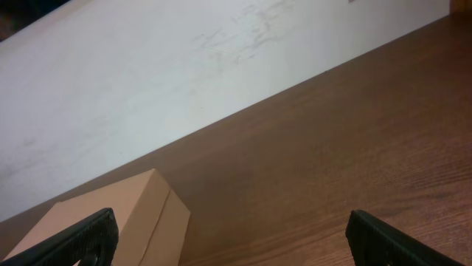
(1) how much left or right till im lined up with the cardboard at (151,211)
Solution: left 103 mm
(2) Project the fingertip-to-cardboard at (151,211) vector onto the approach axis: how long is it?
Solution: 155 mm
